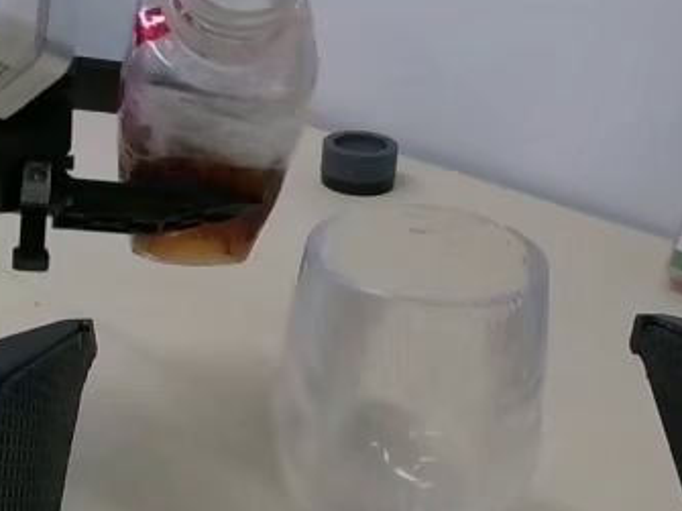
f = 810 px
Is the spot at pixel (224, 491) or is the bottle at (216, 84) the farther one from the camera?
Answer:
the spot at pixel (224, 491)
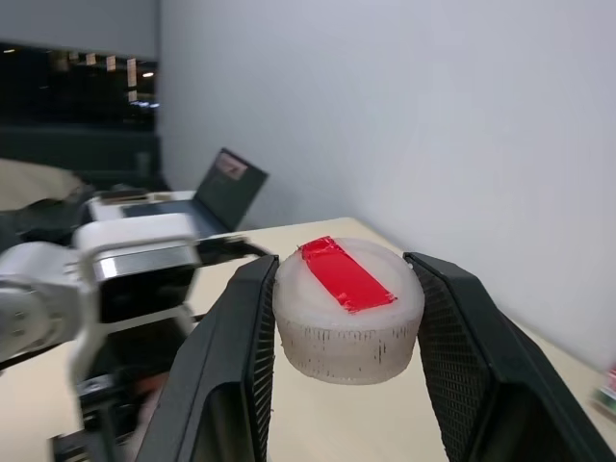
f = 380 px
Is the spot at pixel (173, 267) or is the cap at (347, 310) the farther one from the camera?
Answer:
the spot at pixel (173, 267)
